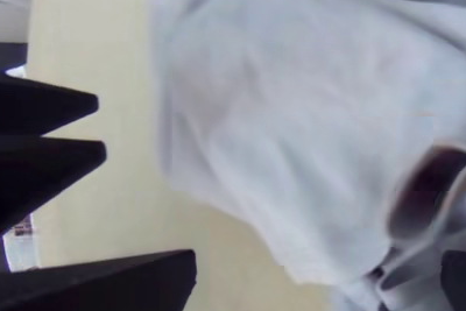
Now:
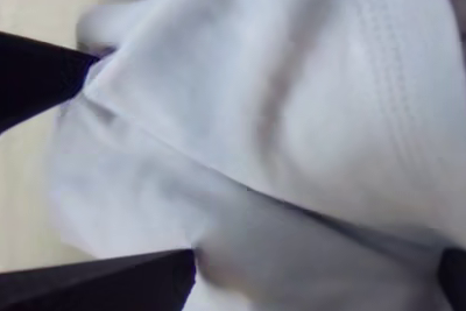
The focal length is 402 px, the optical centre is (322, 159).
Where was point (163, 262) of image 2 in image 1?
on the gripper
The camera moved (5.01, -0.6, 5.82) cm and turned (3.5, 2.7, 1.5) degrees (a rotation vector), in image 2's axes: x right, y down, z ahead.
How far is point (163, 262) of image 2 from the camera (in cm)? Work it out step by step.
Same point in image 1: it moves with the camera, so can't triangulate
Estimated depth ≈ 8.5 cm
